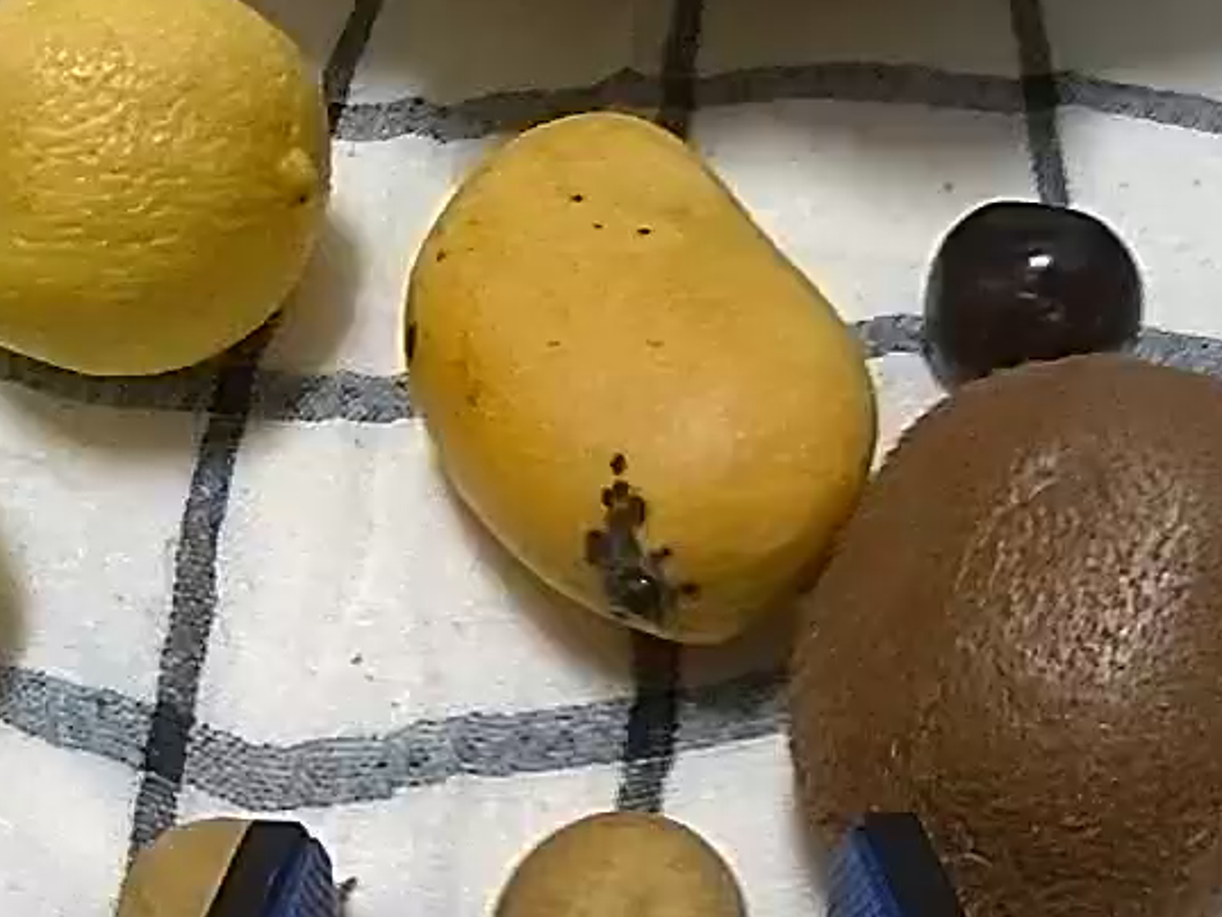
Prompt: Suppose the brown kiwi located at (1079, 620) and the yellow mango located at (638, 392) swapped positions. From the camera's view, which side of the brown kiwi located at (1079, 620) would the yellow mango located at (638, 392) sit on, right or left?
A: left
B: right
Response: B

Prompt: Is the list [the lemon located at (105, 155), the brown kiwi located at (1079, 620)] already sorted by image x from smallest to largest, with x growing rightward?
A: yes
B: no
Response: A

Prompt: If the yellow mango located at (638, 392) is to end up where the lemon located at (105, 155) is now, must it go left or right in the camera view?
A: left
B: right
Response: A

